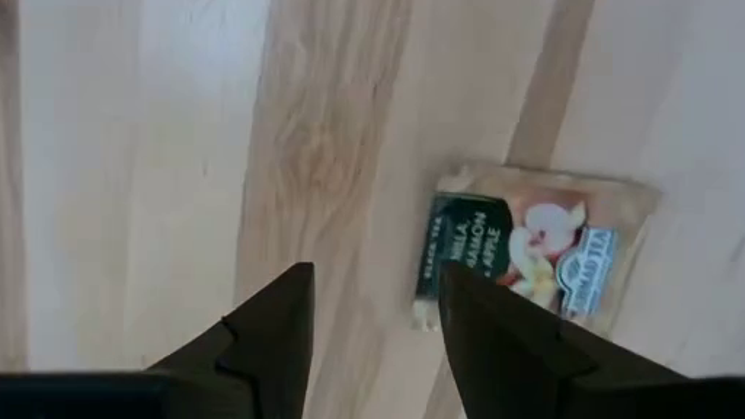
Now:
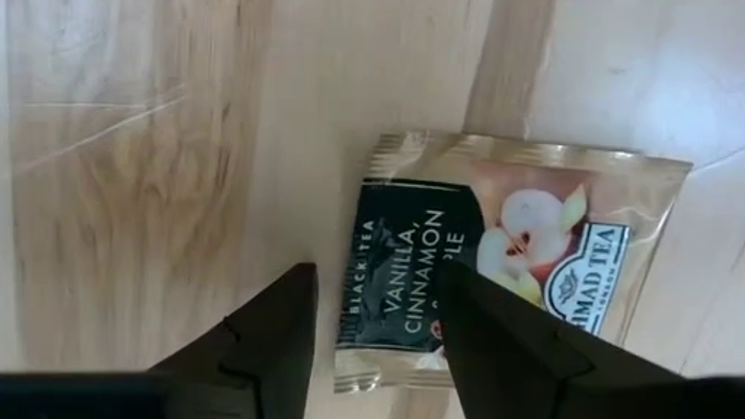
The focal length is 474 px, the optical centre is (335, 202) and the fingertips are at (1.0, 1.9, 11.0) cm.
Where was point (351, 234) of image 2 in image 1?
[427, 225]
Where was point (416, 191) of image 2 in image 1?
[468, 201]
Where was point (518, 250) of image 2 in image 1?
[537, 242]
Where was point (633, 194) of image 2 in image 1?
[619, 209]
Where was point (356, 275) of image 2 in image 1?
[429, 252]
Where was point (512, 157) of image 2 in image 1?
[534, 182]
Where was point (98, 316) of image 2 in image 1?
[278, 252]
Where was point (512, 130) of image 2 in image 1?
[541, 162]
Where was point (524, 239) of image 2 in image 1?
[541, 235]
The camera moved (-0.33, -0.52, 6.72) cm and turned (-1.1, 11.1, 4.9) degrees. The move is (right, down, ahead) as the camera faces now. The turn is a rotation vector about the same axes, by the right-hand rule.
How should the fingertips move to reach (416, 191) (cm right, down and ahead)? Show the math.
Match in image 1: (468, 201)
Lens distortion: small
Corrected for the turn = (468, 201) rotated by (1.1, -11.1, -4.9) degrees = (372, 185)
Shift in x = 372 − 416 = -44 px
Pixels from centre = 372 − 335 = 37 px
Depth = (focal length × move right − pixels from centre × move ahead) / shift = (474 × (-0.33) − 37 × 6.72) / (-44) = (-156.42 − 248.64) / (-44) = -405.06 / (-44) = 9.2 cm
Right of the camera = (x − centre x) × depth / focal length = (416 − 335) × 9.2 / 474 = 1.6 cm
Down from the camera = (y − centre y) × depth / focal length = (191 − 202) × 9.2 / 474 = -0.2 cm
From the fingertips = (right, down, depth) − fingertips = (1.6, -0.2, 9.2) − (1.0, 1.9, 11.0) = (0.6, -2.1, -1.8) cm
Between the fingers? no
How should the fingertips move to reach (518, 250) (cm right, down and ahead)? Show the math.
Match in image 1: (537, 242)
Lens distortion: small
Corrected for the turn = (537, 242) rotated by (1.1, -11.1, -4.9) degrees = (438, 218)
Shift in x = 438 − 518 = -80 px
Pixels from centre = 438 − 335 = 103 px
Depth = (focal length × move right − pixels from centre × move ahead) / shift = (474 × (-0.33) − 103 × 6.72) / (-80) = (-156.42 − 692.16) / (-80) = -848.58 / (-80) = 10.6 cm
Right of the camera = (x − centre x) × depth / focal length = (518 − 335) × 10.6 / 474 = 4.1 cm
Down from the camera = (y − centre y) × depth / focal length = (250 − 202) × 10.6 / 474 = 1.1 cm
From the fingertips = (right, down, depth) − fingertips = (4.1, 1.1, 10.6) − (1.0, 1.9, 11.0) = (3.1, -0.8, -0.4) cm
Between the fingers? maybe
